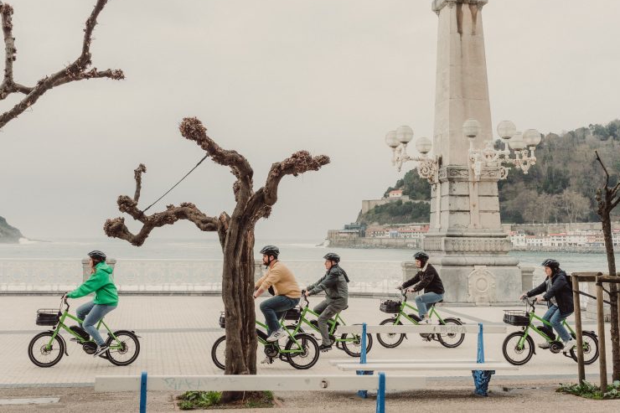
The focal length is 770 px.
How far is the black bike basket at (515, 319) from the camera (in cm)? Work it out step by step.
Endpoints: (503, 318), (529, 318)
Actual size: about 37.0 cm
Size in pixels = 529 - 503 = 26 px
Depth = focal length * actual size / size in pixels = 770 * 37.0 / 26 = 1095.8 cm
